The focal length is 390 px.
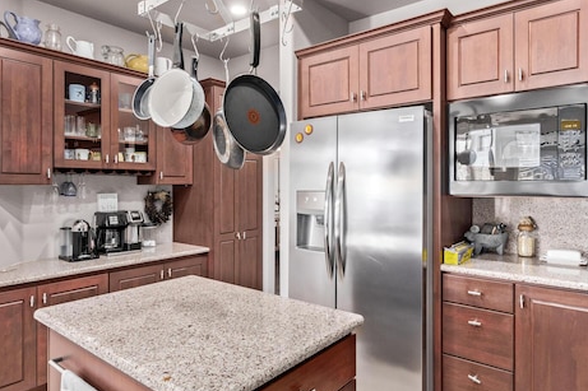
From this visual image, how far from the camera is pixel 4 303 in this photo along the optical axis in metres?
2.41

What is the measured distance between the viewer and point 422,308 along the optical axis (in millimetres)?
2173

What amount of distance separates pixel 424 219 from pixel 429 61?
0.94 meters

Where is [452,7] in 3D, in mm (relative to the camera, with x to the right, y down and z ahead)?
(1140, -1360, 2752)

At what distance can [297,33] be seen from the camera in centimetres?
290

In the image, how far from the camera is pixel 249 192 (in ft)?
13.0

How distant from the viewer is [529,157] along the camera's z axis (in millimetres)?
2078

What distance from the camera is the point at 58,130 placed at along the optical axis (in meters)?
2.80

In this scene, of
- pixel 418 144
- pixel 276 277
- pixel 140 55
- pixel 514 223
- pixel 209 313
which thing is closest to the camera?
pixel 209 313

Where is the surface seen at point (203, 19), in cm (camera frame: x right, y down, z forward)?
(-76, -148, 327)

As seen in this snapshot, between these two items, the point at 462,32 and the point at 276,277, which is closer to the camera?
the point at 462,32

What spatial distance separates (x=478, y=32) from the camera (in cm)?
218

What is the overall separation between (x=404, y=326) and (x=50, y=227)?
8.87 feet

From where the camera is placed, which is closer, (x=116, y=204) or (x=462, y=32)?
(x=462, y=32)

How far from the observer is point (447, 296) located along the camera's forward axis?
7.33 ft

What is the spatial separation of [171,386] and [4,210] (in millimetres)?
2484

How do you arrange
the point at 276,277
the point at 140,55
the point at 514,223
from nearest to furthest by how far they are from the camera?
the point at 514,223, the point at 140,55, the point at 276,277

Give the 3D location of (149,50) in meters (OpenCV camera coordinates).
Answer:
(-0.59, -0.60, 1.62)

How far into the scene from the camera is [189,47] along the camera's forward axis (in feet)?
12.2

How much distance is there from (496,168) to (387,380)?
1383 mm

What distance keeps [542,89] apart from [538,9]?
42 cm

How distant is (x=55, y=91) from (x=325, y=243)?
217cm
